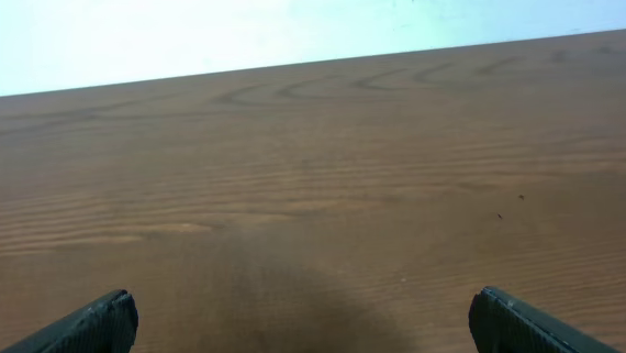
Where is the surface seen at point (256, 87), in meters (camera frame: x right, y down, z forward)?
(-0.086, -0.135, 0.542)

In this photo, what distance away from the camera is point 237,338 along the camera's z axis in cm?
24.2

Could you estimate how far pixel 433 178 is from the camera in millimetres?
365

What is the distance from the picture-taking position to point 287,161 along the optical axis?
0.396 metres

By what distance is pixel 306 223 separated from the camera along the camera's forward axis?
1.060 feet

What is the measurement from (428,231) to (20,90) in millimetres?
647

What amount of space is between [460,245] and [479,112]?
0.233 m

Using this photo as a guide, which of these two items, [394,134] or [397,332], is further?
[394,134]

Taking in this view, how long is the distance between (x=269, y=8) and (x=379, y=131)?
27.5cm

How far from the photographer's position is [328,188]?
35.8 cm

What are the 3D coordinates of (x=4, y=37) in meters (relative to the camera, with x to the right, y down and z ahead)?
(-0.452, -0.203, 0.509)

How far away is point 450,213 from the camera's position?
327 millimetres

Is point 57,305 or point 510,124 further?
point 510,124

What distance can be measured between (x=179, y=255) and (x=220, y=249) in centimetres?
3.4

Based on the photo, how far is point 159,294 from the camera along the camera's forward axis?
10.64 inches

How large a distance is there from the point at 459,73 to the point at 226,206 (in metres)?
0.417

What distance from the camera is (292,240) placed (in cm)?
30.9

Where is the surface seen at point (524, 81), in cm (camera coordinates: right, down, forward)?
(30.7, -13.7, 52.5)

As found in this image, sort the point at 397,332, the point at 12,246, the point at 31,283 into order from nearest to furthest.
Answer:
the point at 397,332 → the point at 31,283 → the point at 12,246

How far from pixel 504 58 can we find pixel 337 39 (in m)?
0.275

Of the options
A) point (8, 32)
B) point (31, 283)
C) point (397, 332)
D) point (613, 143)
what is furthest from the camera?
point (8, 32)

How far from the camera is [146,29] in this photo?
53.5cm

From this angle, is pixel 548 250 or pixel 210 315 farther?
pixel 548 250
